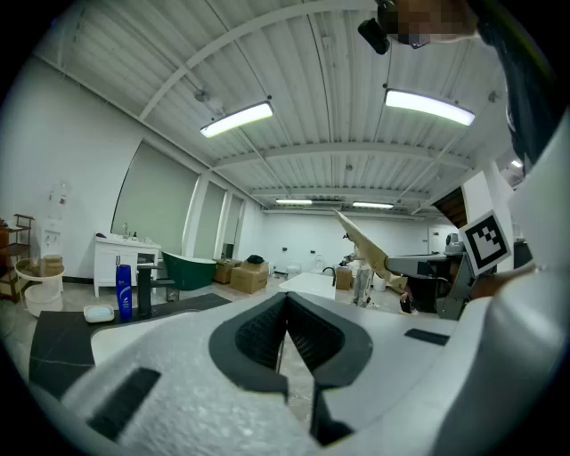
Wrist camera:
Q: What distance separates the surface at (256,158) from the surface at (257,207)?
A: 283 cm.
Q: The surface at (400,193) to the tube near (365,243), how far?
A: 405 cm.
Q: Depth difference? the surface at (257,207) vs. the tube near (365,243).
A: 500 cm.
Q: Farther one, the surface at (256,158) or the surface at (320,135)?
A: The surface at (256,158).
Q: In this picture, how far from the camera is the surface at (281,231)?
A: 527 cm.
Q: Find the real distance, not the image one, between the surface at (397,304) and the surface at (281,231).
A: 434 cm.
